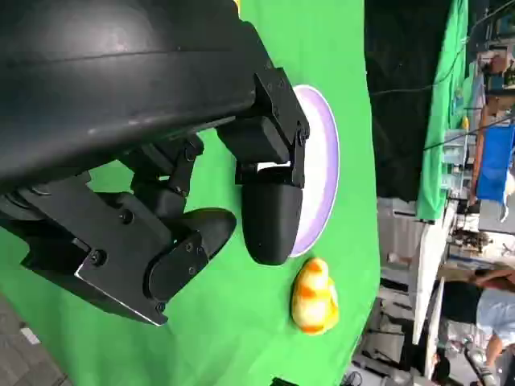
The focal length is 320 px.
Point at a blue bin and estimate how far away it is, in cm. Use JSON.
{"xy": [497, 145], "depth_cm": 95.0}
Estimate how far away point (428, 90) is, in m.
0.850
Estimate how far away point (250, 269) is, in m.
0.341
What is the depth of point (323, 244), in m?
0.498
